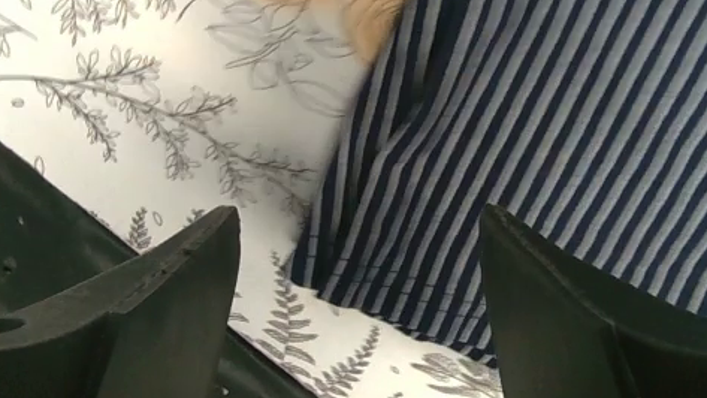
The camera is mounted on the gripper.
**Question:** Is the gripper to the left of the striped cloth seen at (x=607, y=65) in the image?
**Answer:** Yes

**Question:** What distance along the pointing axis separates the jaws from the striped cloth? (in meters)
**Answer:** Around 0.046 m

